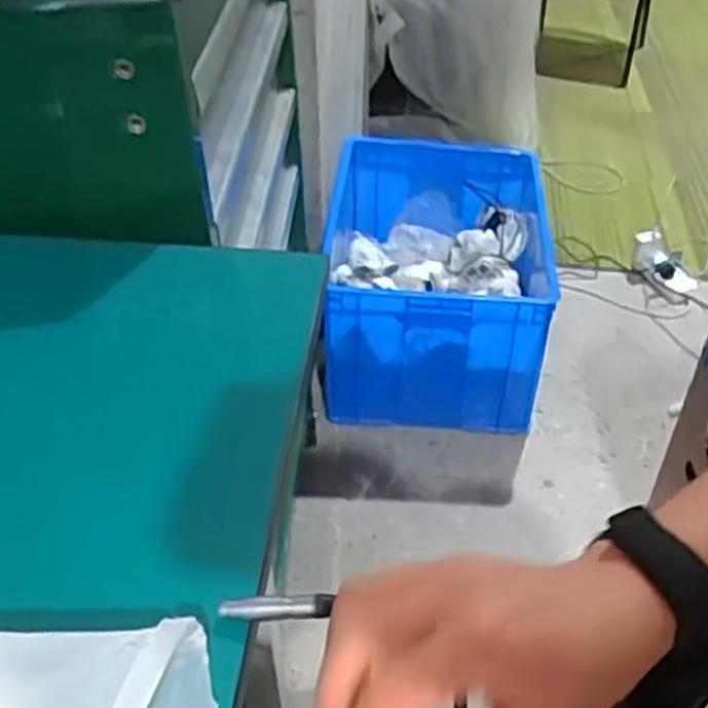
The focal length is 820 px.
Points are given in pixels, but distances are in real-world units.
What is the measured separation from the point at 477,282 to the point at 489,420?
301 mm

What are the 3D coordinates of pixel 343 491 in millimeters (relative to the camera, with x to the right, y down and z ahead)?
(-11, 254, 1450)

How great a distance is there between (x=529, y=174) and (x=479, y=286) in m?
0.344

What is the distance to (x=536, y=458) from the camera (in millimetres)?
1539

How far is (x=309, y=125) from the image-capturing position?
5.011 ft

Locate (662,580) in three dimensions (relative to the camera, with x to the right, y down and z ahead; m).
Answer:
(0.127, 0.093, 0.312)

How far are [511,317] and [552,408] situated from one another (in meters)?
0.336

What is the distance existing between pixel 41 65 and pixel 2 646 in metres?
0.428

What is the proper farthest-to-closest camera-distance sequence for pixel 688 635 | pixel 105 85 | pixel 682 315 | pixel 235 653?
pixel 682 315
pixel 105 85
pixel 235 653
pixel 688 635

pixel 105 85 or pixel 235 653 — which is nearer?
pixel 235 653

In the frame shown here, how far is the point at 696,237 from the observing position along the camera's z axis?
2.167 meters

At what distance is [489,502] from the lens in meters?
1.456

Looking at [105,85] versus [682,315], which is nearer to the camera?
[105,85]

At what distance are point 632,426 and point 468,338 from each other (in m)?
0.415

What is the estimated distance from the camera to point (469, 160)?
1908 millimetres

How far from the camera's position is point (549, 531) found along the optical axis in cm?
146.0

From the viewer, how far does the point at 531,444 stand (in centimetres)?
157.6

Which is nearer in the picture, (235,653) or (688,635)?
(688,635)

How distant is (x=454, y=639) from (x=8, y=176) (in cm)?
51.1

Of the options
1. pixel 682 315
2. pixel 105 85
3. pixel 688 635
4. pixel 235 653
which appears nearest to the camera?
pixel 688 635

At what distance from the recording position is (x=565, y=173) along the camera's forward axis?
2.531m

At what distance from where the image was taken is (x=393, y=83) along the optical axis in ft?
8.169

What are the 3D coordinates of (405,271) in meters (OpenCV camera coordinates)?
(0.108, -0.140, 1.584)
